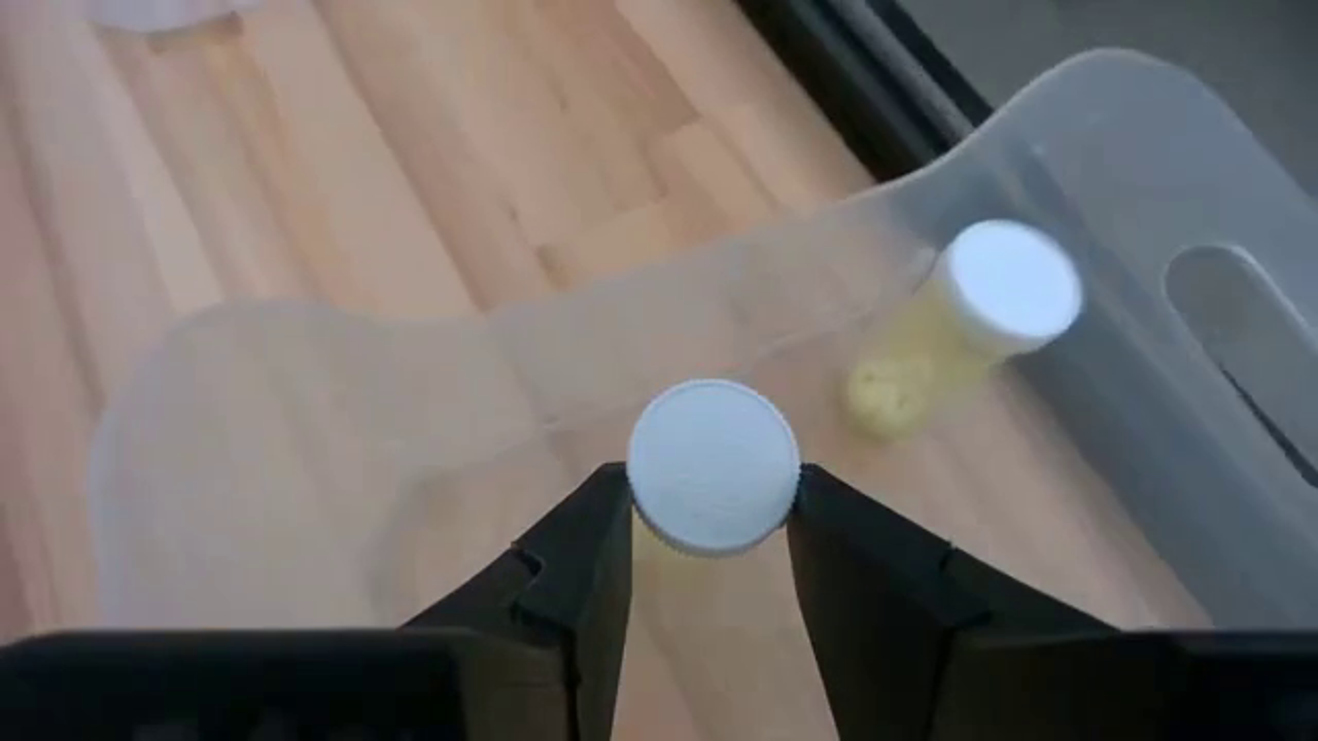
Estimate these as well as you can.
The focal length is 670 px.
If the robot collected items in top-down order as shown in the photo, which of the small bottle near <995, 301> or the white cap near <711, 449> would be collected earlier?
the small bottle
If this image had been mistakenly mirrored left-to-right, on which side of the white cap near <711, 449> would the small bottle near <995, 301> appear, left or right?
left
